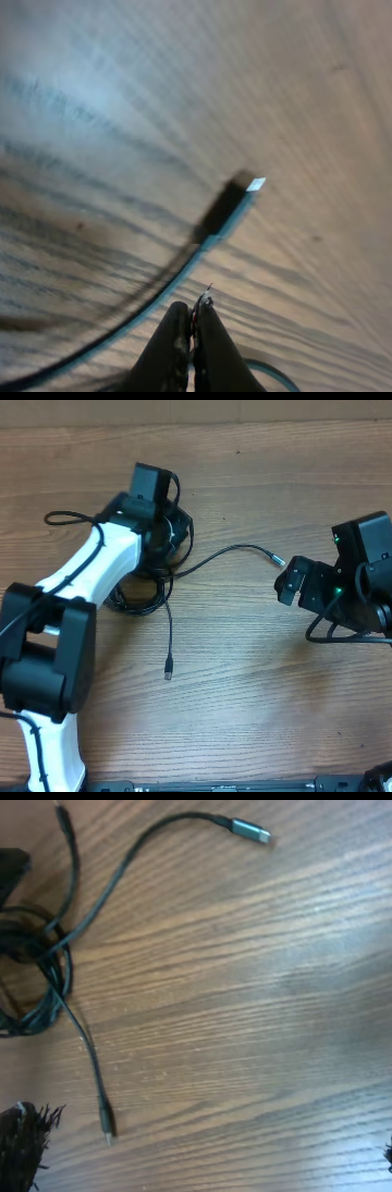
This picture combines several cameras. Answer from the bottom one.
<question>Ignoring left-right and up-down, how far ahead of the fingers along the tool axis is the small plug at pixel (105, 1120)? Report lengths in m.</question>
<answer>Close to 0.197 metres.</answer>
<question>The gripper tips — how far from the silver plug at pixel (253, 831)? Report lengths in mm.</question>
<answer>approx 229 millimetres</answer>
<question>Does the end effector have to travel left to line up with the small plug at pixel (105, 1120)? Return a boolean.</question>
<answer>true</answer>
